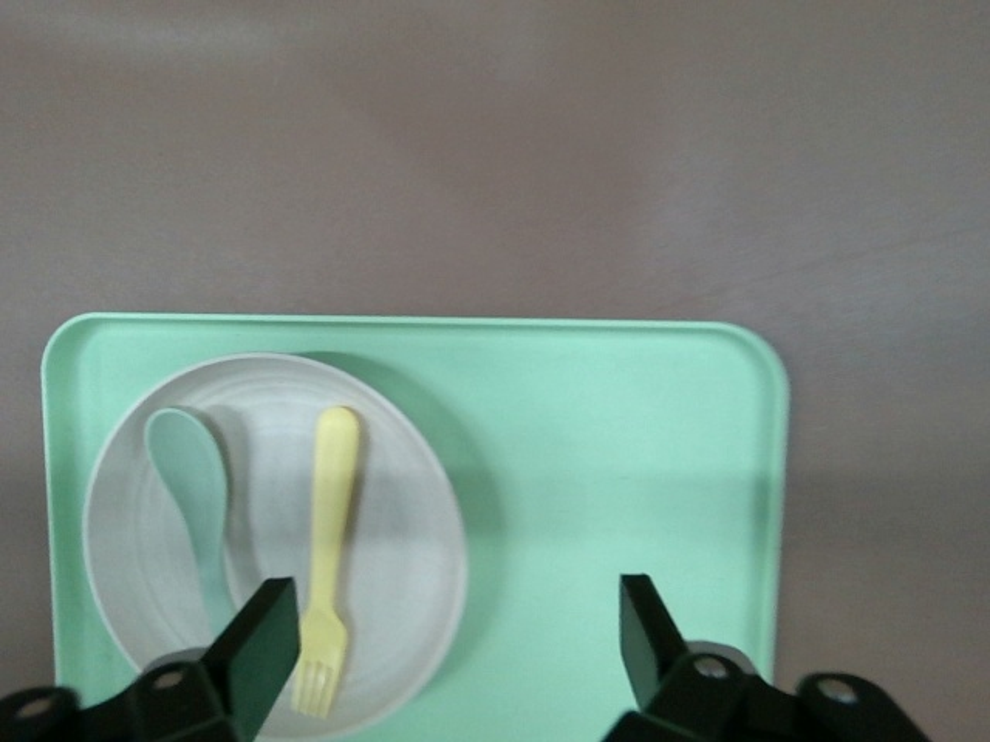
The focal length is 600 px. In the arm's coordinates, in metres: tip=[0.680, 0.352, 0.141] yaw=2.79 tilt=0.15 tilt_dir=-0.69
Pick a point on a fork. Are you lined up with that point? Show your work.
Fork: at (337, 425)
Where the gripper would land: (514, 474)
Error right in the image ~ -0.086 m
Error up in the image ~ 0.026 m
Image right, in the arm's axes = (cos(yaw), sin(yaw)) = (cos(2.79), sin(2.79)) = (-0.939, 0.344)
Image up, in the arm's axes = (-sin(yaw), cos(yaw)) = (-0.344, -0.939)
Move = error right * image right + error up * image up = -0.086 * (-0.939, 0.344) + 0.026 * (-0.344, -0.939) = (0.072, -0.054) m
Goal = tip + move = (0.680, 0.352) + (0.072, -0.054) = (0.752, 0.298) m
Distance to move = sqrt(0.072**2 + (-0.054)**2) = 0.090 m
Lined up (within 0.02 m)? 0.090 >= 0.02, so no
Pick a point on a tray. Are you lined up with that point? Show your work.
Tray: at (607, 449)
Where the gripper would land: (514, 474)
Error right in the image ~ 0.046 m
Error up in the image ~ 0.014 m
Image right, in the arm's axes = (cos(yaw), sin(yaw)) = (cos(2.79), sin(2.79)) = (-0.939, 0.344)
Image up, in the arm's axes = (-sin(yaw), cos(yaw)) = (-0.344, -0.939)
Move = error right * image right + error up * image up = 0.046 * (-0.939, 0.344) + 0.014 * (-0.344, -0.939) = (-0.048, 0.003) m
Goal = tip + move = (0.680, 0.352) + (-0.048, 0.003) = (0.632, 0.355) m
Distance to move = sqrt((-0.048)**2 + 0.003**2) = 0.048 m
Lined up (within 0.02 m)? 0.048 >= 0.02, so no
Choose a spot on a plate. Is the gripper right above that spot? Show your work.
Plate: at (404, 571)
Where the gripper would land: (514, 474)
Error right in the image ~ -0.057 m
Error up in the image ~ -0.051 m
Image right, in the arm's axes = (cos(yaw), sin(yaw)) = (cos(2.79), sin(2.79)) = (-0.939, 0.344)
Image up, in the arm's axes = (-sin(yaw), cos(yaw)) = (-0.344, -0.939)
Move = error right * image right + error up * image up = -0.057 * (-0.939, 0.344) + (-0.051) * (-0.344, -0.939) = (0.071, 0.028) m
Goal = tip + move = (0.680, 0.352) + (0.071, 0.028) = (0.751, 0.380) m
Distance to move = sqrt(0.071**2 + 0.028**2) = 0.076 m
Lined up (within 0.02 m)? 0.076 >= 0.02, so no
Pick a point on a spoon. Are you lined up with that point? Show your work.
Spoon: at (183, 449)
Where the gripper would land: (514, 474)
Error right in the image ~ -0.164 m
Error up in the image ~ 0.015 m
Image right, in the arm's axes = (cos(yaw), sin(yaw)) = (cos(2.79), sin(2.79)) = (-0.939, 0.344)
Image up, in the arm's axes = (-sin(yaw), cos(yaw)) = (-0.344, -0.939)
Move = error right * image right + error up * image up = -0.164 * (-0.939, 0.344) + 0.015 * (-0.344, -0.939) = (0.149, -0.071) m
Goal = tip + move = (0.680, 0.352) + (0.149, -0.071) = (0.829, 0.281) m
Distance to move = sqrt(0.149**2 + (-0.071)**2) = 0.165 m
Lined up (within 0.02 m)? 0.165 >= 0.02, so no
